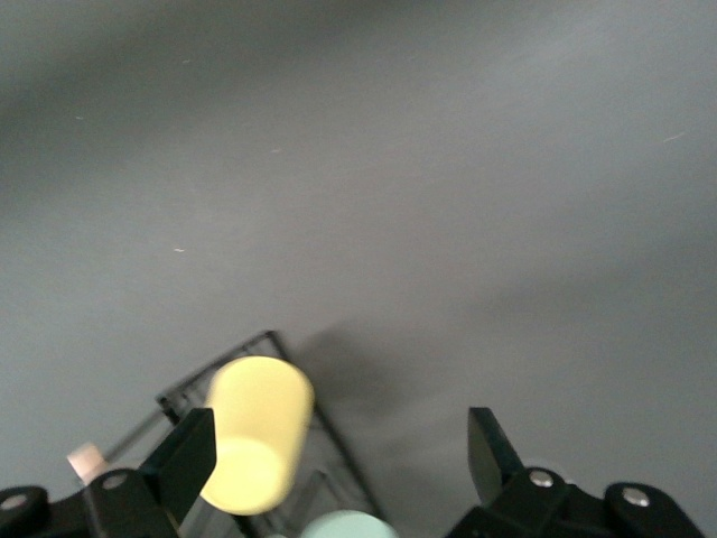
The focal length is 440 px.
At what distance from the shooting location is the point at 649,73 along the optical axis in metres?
0.355

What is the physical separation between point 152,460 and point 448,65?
1.178 feet

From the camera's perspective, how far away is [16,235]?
410 millimetres

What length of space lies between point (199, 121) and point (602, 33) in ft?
1.146

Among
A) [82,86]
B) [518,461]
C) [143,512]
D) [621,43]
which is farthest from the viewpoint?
[82,86]

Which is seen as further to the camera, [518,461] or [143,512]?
[518,461]

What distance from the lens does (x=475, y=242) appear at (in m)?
0.385

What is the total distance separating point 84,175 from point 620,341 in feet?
1.685

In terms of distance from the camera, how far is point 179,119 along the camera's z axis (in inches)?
15.18

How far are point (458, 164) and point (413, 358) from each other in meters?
0.179

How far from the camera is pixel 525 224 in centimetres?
38.0

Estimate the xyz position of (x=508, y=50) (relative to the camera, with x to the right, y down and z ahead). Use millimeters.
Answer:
(123, -184, 360)

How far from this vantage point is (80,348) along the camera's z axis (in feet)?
1.384

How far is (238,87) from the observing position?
0.378 m

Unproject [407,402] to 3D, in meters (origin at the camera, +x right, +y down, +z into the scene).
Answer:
(0.043, 0.125, 0.410)

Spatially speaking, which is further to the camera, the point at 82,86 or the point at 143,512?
the point at 82,86

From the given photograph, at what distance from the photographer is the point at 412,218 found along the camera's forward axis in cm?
38.5

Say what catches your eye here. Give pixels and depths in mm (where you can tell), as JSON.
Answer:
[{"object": "yellow cup", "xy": [259, 433], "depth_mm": 259}, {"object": "green cup", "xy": [346, 525]}]
